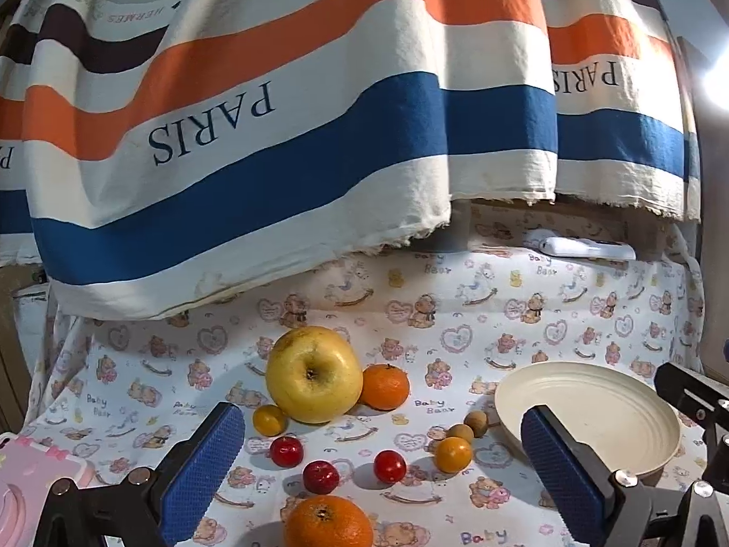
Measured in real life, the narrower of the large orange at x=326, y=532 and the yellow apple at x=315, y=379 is the large orange.
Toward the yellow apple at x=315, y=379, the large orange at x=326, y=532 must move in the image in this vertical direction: up.
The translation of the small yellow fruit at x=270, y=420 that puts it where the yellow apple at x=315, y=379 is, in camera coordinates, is 4.1 cm right, 3.7 cm up and 0.5 cm forward.
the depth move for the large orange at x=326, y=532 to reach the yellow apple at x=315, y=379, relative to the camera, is farther
